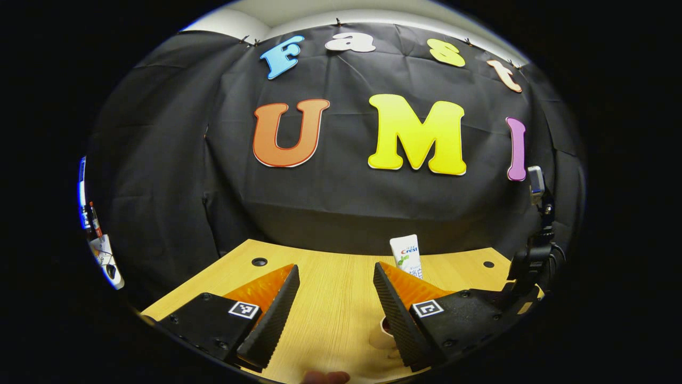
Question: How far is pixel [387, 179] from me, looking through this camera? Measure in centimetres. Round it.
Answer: About 56 centimetres.

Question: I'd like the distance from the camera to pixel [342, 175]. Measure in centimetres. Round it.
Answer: About 57 centimetres.

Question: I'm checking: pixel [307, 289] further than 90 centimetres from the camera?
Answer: No.

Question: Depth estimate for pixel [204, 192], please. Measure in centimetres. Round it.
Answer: About 50 centimetres.

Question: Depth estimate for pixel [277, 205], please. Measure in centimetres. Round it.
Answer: About 61 centimetres.

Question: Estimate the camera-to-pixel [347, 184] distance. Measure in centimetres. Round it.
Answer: About 58 centimetres.

